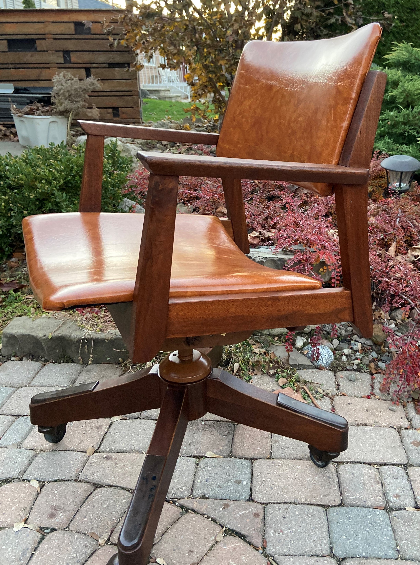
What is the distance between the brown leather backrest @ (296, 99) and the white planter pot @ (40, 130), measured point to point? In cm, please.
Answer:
Looks like 268.2 centimeters.
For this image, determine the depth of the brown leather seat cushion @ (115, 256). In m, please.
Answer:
1.216 meters or so.
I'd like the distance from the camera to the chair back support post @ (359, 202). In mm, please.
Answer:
I'd say 1122 millimeters.
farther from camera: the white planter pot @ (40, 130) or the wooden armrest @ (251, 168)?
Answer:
The white planter pot is deeper.
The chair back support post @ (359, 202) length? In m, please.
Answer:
around 0.450 meters
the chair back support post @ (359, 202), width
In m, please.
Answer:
roughly 0.050 meters
